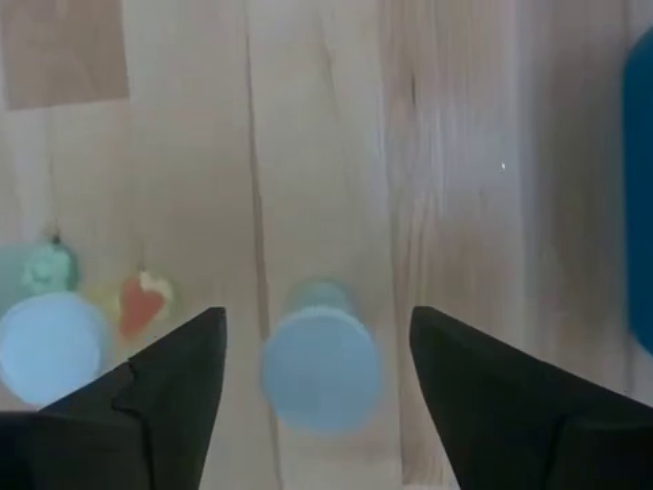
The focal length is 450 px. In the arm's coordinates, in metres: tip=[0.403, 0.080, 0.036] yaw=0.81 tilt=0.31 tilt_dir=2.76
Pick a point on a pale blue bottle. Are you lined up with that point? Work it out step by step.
Pale blue bottle: at (320, 370)
Spot straight below the gripper: (320, 324)
Gap right in the image: about 0.001 m
Gap up in the image: about -0.006 m
Image right, in the arm's axes = (cos(yaw), sin(yaw)) = (cos(0.81), sin(0.81)) = (0.689, 0.724)
Image up, in the arm's axes = (-sin(yaw), cos(yaw)) = (-0.724, 0.689)
Move = gap right * image right + gap up * image up = 0.001 * (0.689, 0.724) + (-0.006) * (-0.724, 0.689) = (0.005, -0.003) m
Target = tip + move = (0.403, 0.080) + (0.005, -0.003) = (0.408, 0.077) m
Length of the move = sqrt(0.005^2 + (-0.003)^2) = 0.006 m
Lined up (within 0.02 m)? 0.006 < 0.02, so yes
